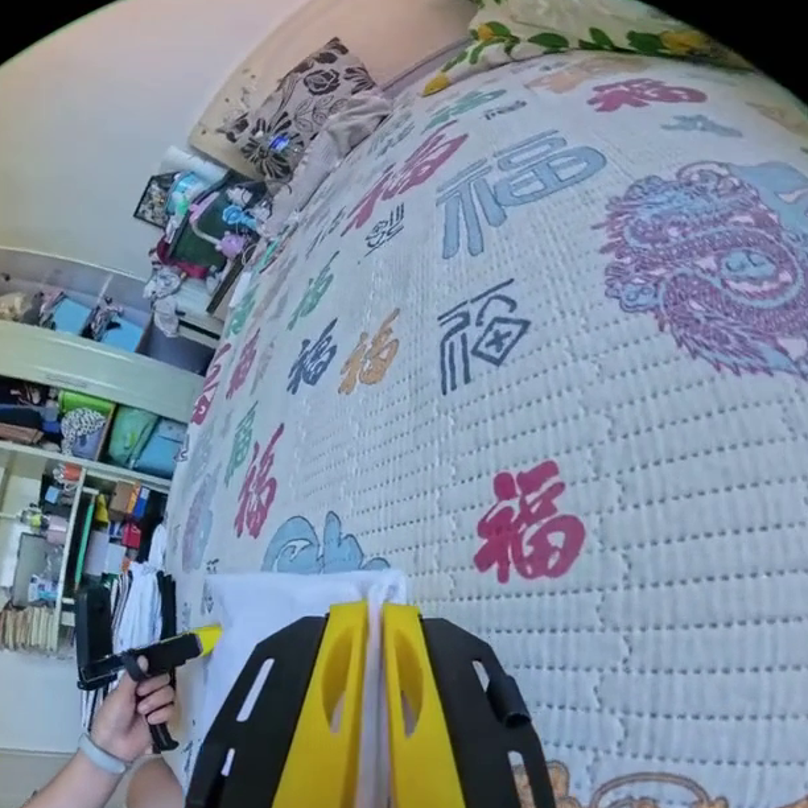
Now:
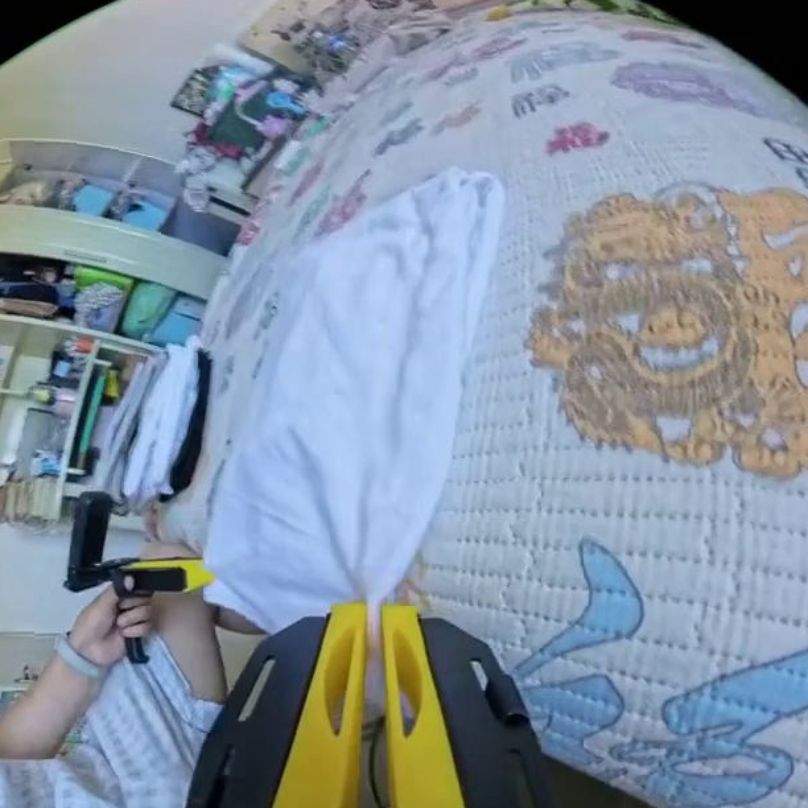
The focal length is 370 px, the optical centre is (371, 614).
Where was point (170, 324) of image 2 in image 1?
[155, 448]
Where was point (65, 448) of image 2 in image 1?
[59, 576]
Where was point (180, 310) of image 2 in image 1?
[163, 434]
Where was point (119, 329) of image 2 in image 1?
[105, 455]
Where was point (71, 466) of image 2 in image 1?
[67, 595]
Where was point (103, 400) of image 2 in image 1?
[94, 527]
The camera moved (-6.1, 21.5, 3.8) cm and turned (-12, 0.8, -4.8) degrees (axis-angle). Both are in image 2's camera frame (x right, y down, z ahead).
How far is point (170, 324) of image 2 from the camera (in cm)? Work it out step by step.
In image 1: (155, 448)
Lens distortion: too large to triangulate
Estimated depth ≈ 154.0 cm
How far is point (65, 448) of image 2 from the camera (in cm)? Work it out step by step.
In image 1: (59, 576)
Lens distortion: too large to triangulate
Estimated depth ≈ 146.3 cm
